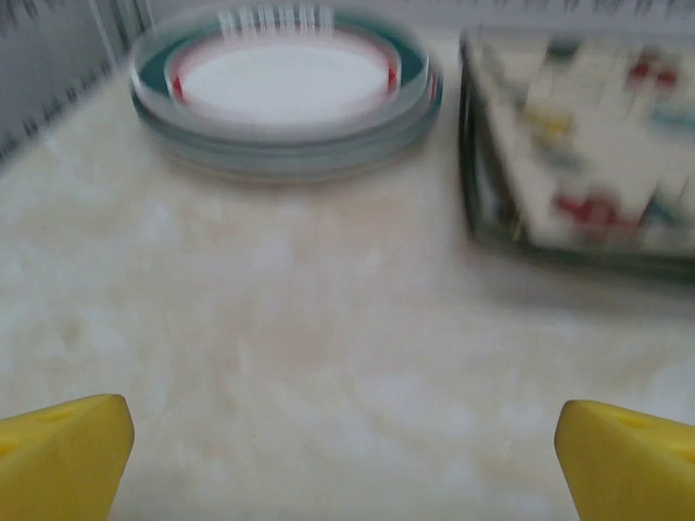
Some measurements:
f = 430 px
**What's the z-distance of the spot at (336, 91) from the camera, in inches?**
10.8 inches.

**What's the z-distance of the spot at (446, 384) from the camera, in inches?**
6.6 inches.

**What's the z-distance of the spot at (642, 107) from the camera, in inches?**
9.7 inches.

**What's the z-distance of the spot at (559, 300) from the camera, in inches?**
7.8 inches.

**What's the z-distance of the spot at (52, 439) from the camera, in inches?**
2.8 inches.

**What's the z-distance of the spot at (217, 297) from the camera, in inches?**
7.7 inches.

